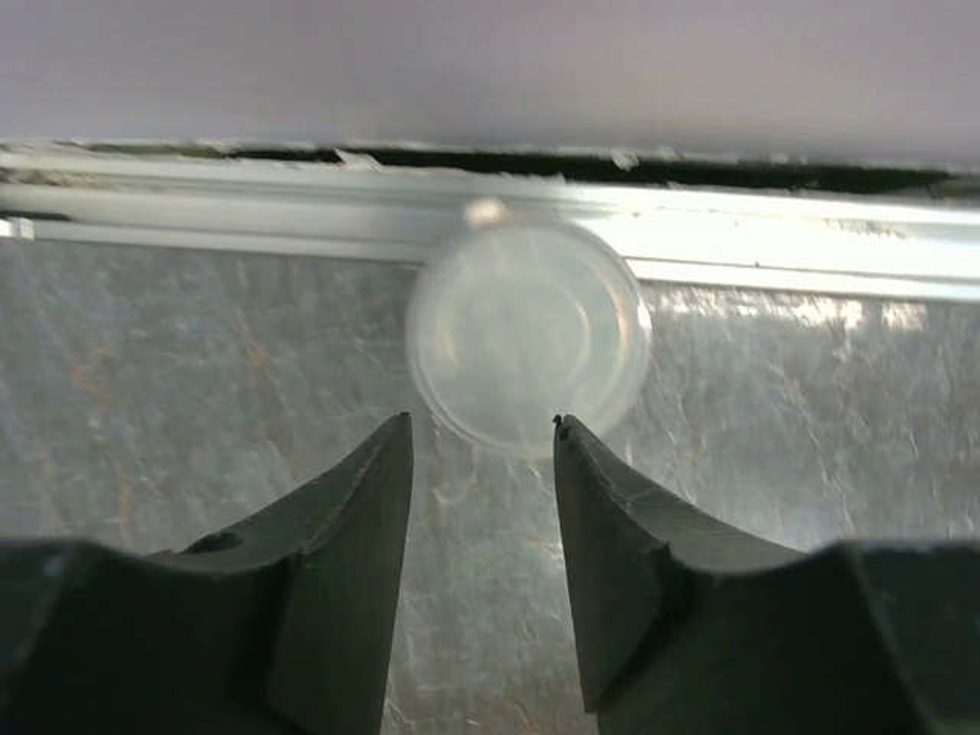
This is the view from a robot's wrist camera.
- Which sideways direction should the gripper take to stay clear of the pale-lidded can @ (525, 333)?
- left
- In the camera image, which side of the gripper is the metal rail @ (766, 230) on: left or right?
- right
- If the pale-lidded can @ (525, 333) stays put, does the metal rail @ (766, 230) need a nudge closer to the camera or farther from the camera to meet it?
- closer
